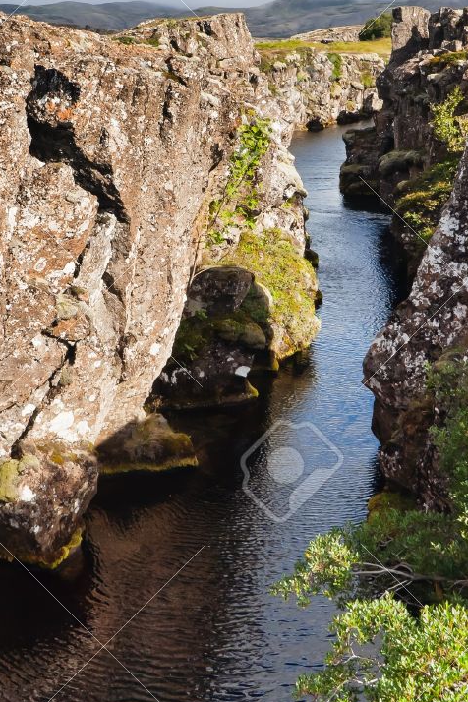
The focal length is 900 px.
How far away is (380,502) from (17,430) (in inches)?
672

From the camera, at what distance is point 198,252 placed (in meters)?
50.7

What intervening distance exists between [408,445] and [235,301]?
2128cm

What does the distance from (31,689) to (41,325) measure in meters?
14.9

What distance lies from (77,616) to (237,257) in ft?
115

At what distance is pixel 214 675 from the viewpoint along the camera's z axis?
110 feet

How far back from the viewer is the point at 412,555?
23.0 meters

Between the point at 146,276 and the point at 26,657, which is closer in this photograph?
the point at 26,657

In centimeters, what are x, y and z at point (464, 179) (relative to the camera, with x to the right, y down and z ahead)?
(1262, -939, 4826)

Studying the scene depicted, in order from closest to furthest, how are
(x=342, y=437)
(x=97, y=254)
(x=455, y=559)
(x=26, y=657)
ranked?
(x=455, y=559), (x=26, y=657), (x=97, y=254), (x=342, y=437)

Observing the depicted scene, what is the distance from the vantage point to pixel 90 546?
41704 mm

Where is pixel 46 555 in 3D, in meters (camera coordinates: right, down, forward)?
(-8.03, 8.71, 39.44)

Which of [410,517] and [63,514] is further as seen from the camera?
[63,514]

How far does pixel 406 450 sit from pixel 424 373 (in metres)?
4.13

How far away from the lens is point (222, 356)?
57.1 m

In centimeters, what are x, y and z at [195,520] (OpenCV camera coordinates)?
(-185, 807, 4372)

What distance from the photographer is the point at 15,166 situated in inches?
1443

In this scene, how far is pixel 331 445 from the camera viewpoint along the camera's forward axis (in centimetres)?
5096

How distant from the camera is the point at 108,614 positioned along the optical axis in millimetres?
37041

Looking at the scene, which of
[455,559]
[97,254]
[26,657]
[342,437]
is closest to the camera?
[455,559]

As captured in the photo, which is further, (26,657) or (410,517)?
(26,657)

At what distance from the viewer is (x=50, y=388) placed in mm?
41950

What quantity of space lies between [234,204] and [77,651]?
122 ft
